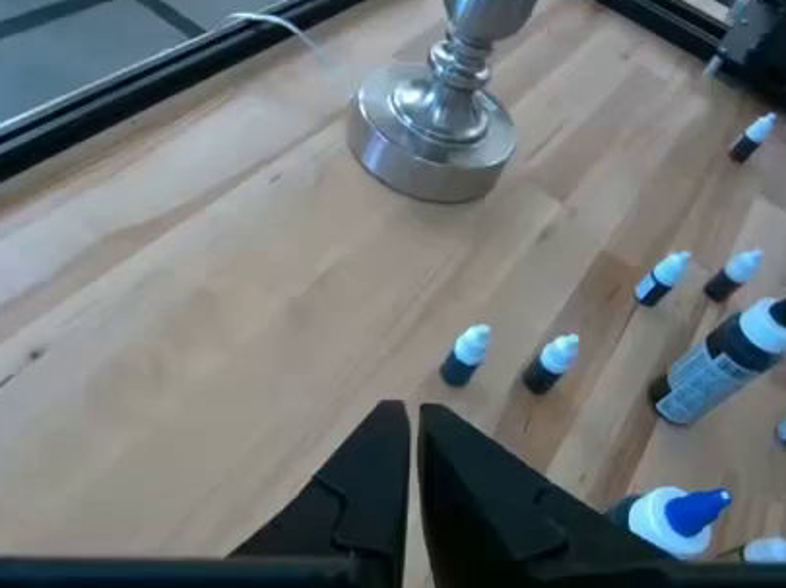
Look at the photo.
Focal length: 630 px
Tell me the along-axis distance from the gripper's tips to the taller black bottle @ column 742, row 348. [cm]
22.3 cm along the approach axis.
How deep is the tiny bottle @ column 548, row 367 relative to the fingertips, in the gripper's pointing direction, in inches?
9.6 in ahead.
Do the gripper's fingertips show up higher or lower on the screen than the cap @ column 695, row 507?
The gripper's fingertips are higher in the 2D image.
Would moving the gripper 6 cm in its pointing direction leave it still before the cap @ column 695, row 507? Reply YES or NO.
YES
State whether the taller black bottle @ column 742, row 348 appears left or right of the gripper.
The answer is right.
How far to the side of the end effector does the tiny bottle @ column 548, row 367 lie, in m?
Something like 0.097 m to the right.
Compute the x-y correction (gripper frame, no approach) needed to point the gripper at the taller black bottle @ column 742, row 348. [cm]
Go 19.7 cm to the right and 7.4 cm down.
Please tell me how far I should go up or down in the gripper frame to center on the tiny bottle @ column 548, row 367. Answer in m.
The up/down move of the end effector in its own frame that lines it up with the tiny bottle @ column 548, row 367 is 0.095 m down.
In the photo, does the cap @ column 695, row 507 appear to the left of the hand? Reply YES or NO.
NO
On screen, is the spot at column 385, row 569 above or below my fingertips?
The spot at column 385, row 569 appears below the fingertips in the photo.
